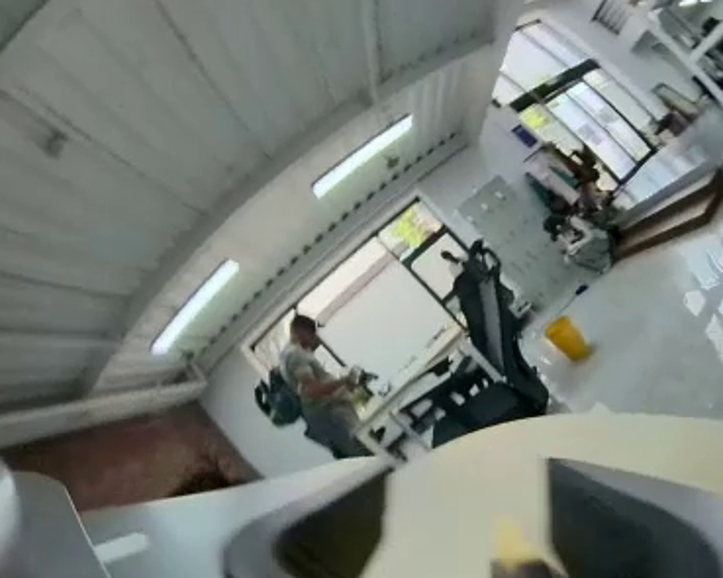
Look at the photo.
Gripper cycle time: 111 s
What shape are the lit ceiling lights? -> They are long, narrow strips.
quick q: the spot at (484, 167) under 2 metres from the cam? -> No.
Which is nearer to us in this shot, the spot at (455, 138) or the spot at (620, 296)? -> The spot at (620, 296).
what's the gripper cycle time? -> 111 s
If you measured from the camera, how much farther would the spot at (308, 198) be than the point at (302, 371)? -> 1.5 metres.
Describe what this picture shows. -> A tilted view of a bright workshop-like room with a corrugated ceiling, strip lights and windows, where someone stands at a table beyond the gripper in the foreground.
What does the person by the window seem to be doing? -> Handling something at a table
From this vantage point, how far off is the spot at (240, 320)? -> 4.5 metres.
